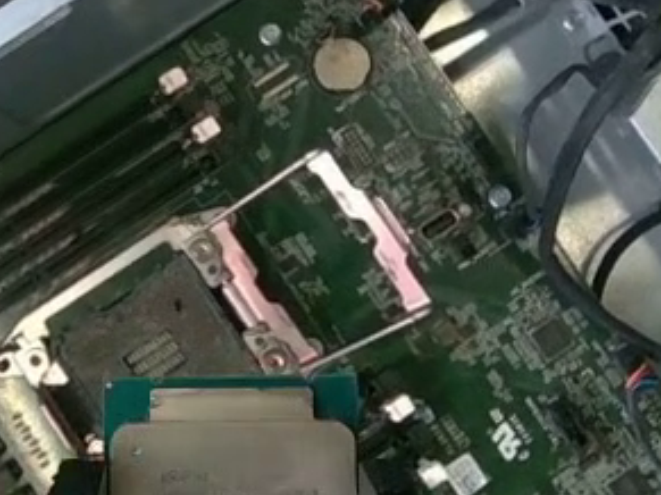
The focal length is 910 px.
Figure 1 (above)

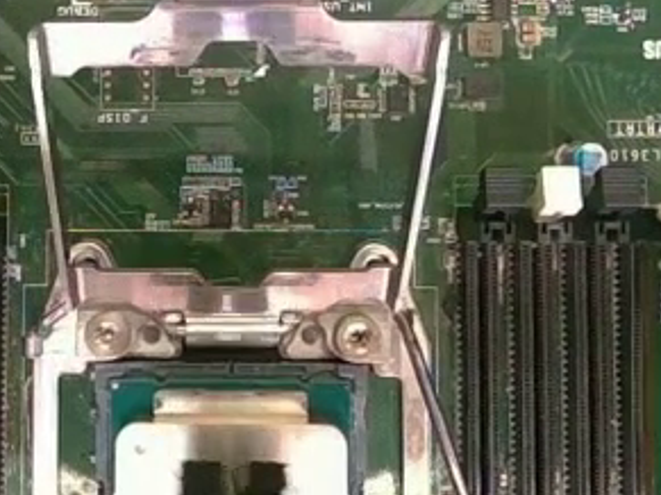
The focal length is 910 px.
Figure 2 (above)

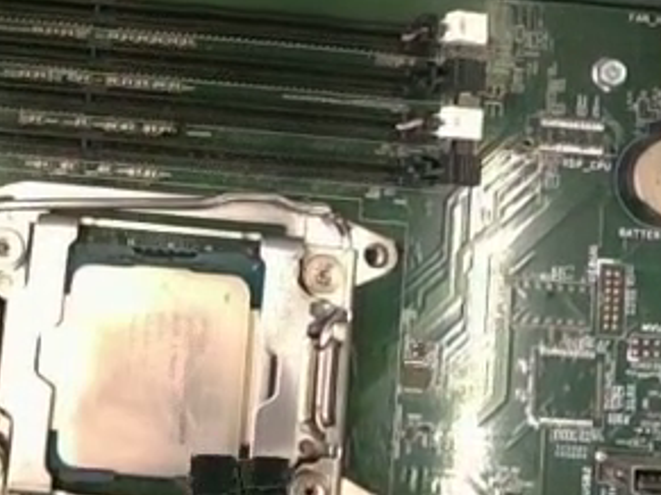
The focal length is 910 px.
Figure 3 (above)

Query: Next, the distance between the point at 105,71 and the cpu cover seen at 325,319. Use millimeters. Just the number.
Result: 73
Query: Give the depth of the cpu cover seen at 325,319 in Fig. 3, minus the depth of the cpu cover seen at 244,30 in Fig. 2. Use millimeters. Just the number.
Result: 33
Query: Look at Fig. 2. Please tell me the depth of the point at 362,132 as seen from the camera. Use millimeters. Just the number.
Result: 178
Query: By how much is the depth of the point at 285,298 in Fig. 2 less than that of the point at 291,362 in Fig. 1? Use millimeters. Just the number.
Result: 153
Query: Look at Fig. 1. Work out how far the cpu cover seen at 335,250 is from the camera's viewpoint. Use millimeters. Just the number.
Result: 329
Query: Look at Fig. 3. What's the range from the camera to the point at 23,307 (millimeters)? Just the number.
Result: 186
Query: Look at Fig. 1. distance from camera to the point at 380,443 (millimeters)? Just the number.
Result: 327
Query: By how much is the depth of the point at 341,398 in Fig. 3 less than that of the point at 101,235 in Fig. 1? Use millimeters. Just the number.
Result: 113
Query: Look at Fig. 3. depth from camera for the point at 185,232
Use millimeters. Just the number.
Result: 196
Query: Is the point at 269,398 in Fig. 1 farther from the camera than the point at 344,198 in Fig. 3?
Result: no
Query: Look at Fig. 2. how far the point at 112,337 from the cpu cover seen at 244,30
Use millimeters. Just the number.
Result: 63
